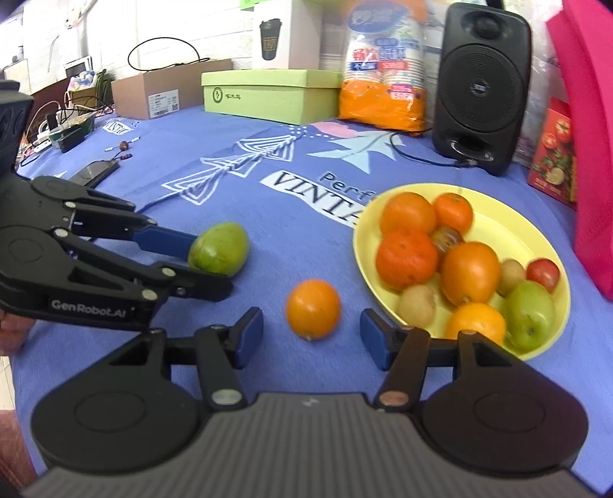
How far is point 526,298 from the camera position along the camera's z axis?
131 millimetres

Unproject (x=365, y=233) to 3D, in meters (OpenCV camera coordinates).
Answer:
(0.042, -0.009, 0.208)

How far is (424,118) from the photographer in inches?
15.34

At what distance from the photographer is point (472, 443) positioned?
37mm

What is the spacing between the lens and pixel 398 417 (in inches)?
1.94

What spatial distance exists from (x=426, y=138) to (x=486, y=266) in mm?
330

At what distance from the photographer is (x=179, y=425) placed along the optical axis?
0.144 feet

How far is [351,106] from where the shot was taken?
0.41 metres

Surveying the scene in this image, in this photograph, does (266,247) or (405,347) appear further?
(266,247)

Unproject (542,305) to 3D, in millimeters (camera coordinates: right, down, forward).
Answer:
(138, 36, 123)

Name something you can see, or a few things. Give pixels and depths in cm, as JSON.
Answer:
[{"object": "mango", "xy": [220, 248], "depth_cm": 17.4}, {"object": "orange", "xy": [313, 308], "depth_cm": 14.1}]

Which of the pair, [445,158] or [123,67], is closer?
[445,158]

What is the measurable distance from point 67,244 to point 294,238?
0.16 metres

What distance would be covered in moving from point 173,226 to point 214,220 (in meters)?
0.04

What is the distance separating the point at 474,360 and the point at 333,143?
13.68 inches

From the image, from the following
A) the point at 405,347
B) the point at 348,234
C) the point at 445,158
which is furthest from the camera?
the point at 445,158

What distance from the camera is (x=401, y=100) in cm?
37.5

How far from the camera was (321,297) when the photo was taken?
0.14 meters
